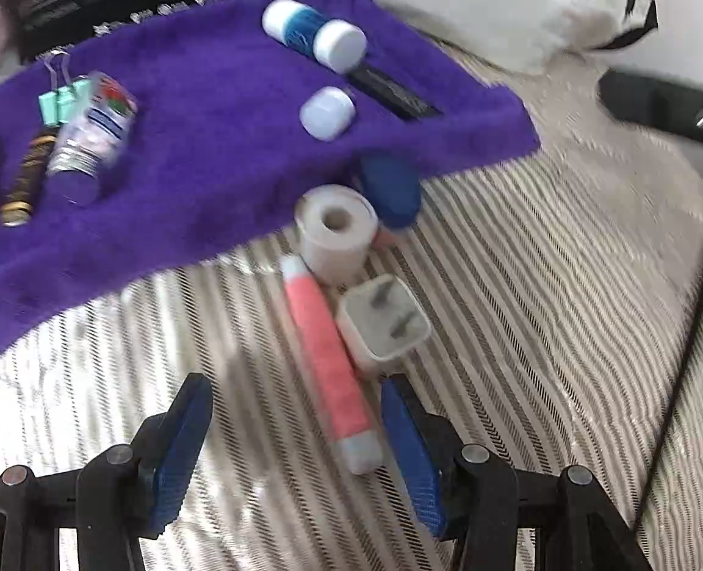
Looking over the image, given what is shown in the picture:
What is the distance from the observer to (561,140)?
0.242m

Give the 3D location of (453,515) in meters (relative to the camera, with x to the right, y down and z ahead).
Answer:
(0.023, 0.047, 0.065)

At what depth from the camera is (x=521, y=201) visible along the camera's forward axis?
20.1 cm

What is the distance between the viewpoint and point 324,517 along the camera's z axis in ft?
0.379

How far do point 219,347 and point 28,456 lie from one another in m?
0.103

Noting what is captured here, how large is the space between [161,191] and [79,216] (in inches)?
1.87

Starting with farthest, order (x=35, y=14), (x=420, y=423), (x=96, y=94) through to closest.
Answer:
(x=35, y=14), (x=96, y=94), (x=420, y=423)

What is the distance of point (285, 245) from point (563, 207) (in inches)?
6.80

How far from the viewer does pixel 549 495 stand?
0.068 m

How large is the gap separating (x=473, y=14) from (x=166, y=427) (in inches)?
13.45

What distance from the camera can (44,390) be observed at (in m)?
0.116

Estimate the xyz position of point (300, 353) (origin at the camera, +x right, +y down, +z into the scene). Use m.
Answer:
(-0.020, 0.027, 0.143)

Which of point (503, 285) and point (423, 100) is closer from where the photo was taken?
point (503, 285)

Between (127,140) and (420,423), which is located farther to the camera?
(127,140)

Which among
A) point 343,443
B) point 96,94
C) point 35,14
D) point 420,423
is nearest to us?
point 420,423

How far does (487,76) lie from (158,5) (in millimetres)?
303

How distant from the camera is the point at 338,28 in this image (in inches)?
7.93

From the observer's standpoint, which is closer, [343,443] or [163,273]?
[343,443]

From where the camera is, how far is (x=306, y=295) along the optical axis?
0.460ft

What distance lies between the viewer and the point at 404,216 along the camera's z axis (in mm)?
144

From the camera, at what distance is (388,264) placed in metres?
0.168

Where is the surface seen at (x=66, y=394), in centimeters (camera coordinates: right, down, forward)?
(-11.7, 4.7, 11.8)

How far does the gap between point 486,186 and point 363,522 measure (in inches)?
7.06
